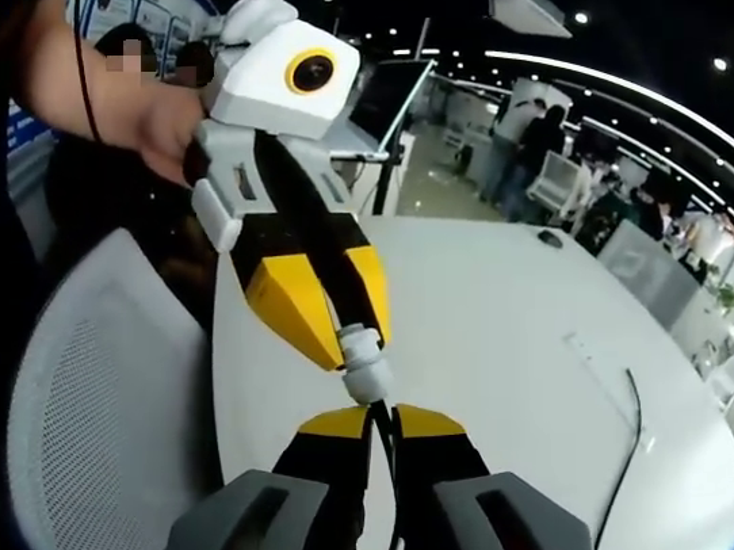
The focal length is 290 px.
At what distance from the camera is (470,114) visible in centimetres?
388.0

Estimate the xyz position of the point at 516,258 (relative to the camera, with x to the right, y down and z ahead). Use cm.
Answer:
(38.7, -4.2, 67.2)

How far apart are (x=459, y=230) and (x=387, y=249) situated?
26.3 centimetres

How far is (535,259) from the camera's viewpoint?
695mm

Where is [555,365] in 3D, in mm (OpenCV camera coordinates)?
(317, 154, 391)

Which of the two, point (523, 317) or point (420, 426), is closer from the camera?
point (420, 426)

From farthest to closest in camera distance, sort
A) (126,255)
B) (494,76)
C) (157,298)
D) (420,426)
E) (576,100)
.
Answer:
(494,76)
(576,100)
(157,298)
(126,255)
(420,426)

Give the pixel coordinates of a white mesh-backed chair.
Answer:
(90, 434)

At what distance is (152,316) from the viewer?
0.833 ft

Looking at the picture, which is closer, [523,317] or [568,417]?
[568,417]

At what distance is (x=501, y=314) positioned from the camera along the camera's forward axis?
0.47 meters

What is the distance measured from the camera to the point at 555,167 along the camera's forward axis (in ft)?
7.57

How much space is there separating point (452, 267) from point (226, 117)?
51.8cm

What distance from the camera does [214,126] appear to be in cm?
11.5

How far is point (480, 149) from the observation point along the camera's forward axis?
3638 millimetres

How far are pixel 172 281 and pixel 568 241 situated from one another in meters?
1.31

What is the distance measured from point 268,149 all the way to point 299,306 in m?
0.10

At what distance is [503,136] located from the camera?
294.3cm
